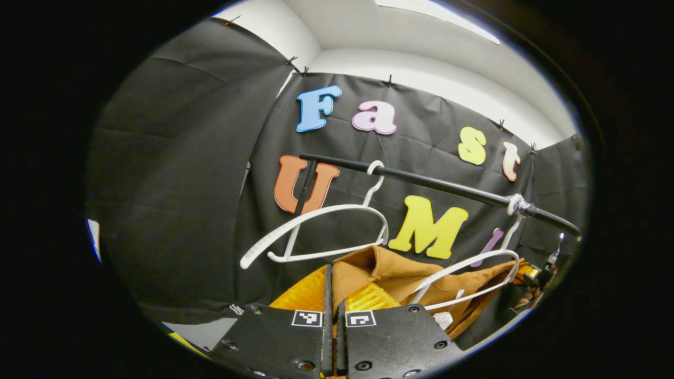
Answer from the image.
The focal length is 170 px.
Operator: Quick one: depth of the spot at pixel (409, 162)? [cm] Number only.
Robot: 69.2
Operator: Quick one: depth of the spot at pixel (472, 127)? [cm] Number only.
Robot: 62.2
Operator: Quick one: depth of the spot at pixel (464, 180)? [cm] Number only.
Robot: 62.9
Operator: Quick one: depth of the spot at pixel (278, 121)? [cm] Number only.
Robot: 77.4
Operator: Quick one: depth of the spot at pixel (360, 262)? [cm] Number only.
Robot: 14.4
